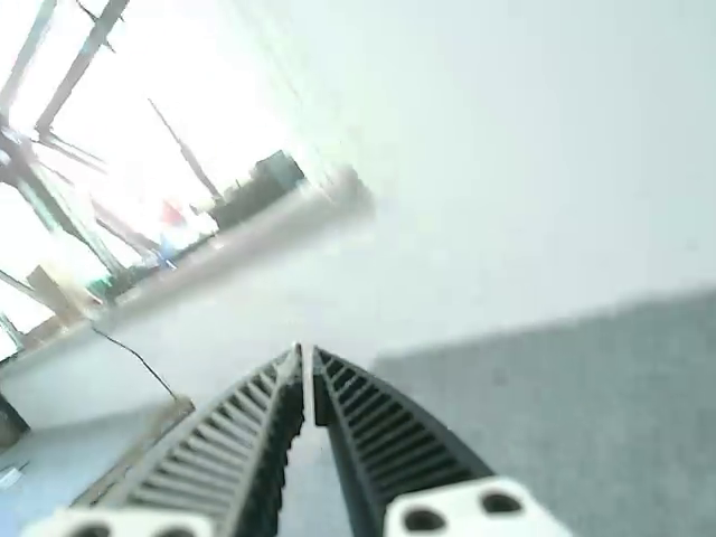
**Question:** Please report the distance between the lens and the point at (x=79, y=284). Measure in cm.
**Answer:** 125.5 centimetres

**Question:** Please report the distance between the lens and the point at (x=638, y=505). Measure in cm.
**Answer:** 34.9 centimetres

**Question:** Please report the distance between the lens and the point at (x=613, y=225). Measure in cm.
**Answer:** 52.0 centimetres

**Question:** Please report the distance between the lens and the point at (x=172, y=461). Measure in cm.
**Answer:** 8.7 centimetres

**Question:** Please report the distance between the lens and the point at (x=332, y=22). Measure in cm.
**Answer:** 55.3 centimetres

